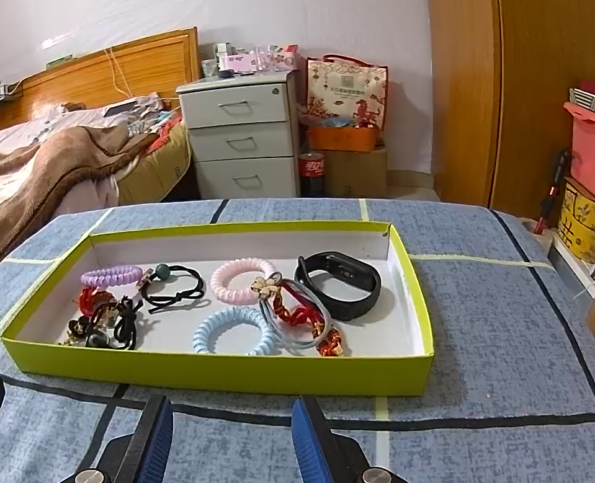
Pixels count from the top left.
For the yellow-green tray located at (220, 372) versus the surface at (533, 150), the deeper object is the surface at (533, 150).
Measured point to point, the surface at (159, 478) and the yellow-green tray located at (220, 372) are 11 cm apart.
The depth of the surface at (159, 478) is 8 cm.
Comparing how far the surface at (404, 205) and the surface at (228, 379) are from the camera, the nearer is the surface at (228, 379).
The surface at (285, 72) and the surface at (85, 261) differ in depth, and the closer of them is the surface at (85, 261).
